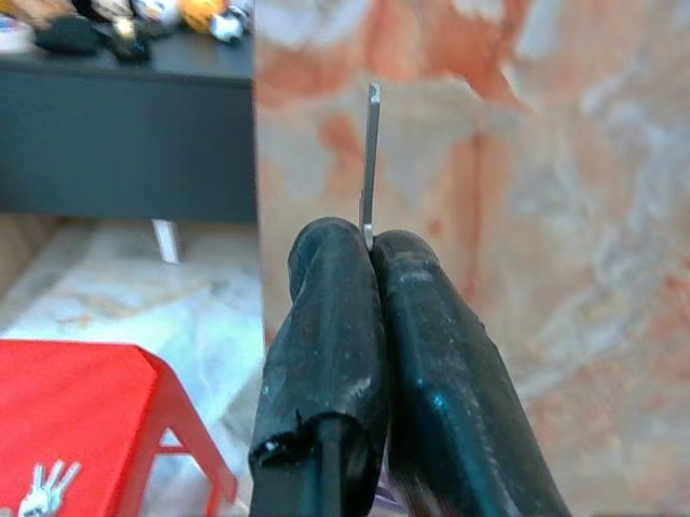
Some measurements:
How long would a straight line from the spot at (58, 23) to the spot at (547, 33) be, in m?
0.971

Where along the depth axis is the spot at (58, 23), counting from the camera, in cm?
83.9

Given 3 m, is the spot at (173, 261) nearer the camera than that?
yes

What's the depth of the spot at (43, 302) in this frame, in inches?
40.3

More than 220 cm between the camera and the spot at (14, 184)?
no

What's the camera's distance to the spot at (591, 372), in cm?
36.7

